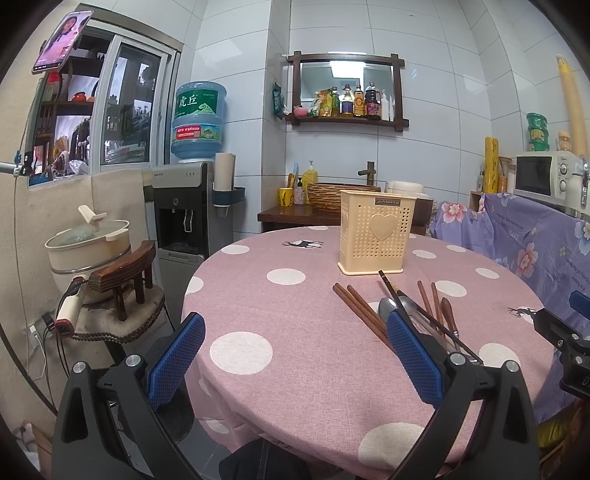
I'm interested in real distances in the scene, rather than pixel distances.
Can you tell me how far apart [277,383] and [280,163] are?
51.30 inches

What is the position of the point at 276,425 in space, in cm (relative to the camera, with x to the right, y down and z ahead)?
(-1.6, 14.1, 13.9)

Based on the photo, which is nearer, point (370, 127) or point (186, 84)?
point (186, 84)

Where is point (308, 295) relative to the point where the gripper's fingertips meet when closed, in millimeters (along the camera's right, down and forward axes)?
(19, 39, 216)

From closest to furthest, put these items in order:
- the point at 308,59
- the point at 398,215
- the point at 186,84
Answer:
1. the point at 398,215
2. the point at 186,84
3. the point at 308,59

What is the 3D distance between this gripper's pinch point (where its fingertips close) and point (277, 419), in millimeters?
106

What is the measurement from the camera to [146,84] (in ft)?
2.50

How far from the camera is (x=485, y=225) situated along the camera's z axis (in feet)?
2.70

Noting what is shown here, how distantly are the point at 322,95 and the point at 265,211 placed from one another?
0.81 m

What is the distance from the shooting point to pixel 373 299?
0.33 m

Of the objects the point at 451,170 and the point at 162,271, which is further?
the point at 451,170

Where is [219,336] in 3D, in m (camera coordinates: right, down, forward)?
(-0.090, 0.105, 0.244)

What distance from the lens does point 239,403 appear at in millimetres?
159

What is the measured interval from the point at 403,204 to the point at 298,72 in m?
1.35

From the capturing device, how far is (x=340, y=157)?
132.1 centimetres

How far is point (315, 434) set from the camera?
0.431ft

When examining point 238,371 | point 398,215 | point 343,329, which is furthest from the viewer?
point 398,215

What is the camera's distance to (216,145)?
95.1 centimetres

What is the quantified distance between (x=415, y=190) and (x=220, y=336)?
913 millimetres

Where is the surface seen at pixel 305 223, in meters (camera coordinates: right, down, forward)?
(0.046, -0.112, 1.024)

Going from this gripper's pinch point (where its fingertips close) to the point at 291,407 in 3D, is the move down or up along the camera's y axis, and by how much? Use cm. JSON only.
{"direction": "down", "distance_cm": 10.0}

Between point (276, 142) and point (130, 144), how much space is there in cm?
81.8

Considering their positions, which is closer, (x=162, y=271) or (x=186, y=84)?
(x=186, y=84)

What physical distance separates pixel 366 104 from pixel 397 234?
109.2cm

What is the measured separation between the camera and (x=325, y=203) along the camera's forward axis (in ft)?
3.40

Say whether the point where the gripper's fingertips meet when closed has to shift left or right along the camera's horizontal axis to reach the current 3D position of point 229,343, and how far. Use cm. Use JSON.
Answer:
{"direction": "left", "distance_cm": 7.5}

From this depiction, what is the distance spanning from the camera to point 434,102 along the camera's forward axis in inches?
41.04
